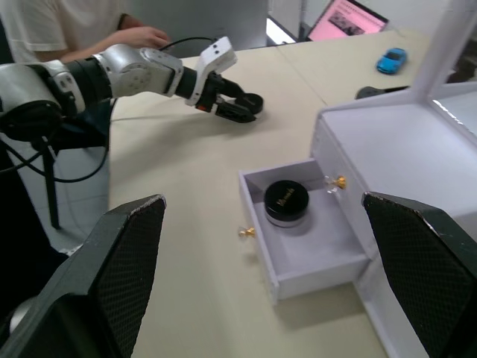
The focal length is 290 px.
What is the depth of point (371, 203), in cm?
9.9
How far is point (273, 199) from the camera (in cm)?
33.8
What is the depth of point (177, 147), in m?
0.467
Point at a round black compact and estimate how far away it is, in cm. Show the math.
Location: (287, 198)
Edge pixels: (286, 180), (286, 227)
Apparent size = 227 - 180 = 47 px
Physical size: about 5.4 cm
Distance from the camera = focal length * physical size / apparent size = 290 * 5.4 / 47 = 33.3 cm
